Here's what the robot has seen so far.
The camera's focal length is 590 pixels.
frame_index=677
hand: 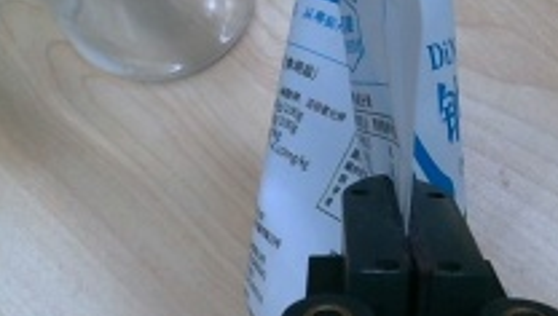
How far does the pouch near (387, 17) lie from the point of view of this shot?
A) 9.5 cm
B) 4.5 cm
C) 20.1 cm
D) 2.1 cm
A
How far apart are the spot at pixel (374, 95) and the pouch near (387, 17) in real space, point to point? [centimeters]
1.3 cm
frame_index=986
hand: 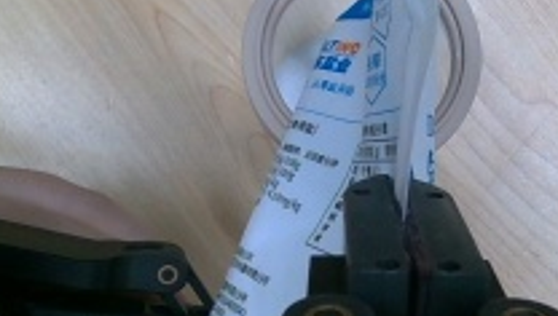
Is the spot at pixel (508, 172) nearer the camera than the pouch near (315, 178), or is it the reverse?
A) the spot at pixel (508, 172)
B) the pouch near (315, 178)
B
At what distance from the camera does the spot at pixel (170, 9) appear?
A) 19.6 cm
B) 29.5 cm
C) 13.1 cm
B
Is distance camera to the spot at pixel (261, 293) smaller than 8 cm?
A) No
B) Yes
A
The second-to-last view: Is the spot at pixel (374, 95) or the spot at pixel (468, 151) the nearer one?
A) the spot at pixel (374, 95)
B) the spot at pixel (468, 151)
A
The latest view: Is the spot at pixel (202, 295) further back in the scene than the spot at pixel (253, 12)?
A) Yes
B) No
B
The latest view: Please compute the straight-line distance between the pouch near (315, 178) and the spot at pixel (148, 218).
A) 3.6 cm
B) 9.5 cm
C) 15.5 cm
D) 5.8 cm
C
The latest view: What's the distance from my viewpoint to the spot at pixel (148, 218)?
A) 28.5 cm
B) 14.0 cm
A
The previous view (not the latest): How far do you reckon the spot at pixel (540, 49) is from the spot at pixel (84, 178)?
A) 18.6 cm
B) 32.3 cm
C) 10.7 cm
A
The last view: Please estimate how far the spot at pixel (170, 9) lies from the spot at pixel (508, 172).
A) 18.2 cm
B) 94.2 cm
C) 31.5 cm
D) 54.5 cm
A
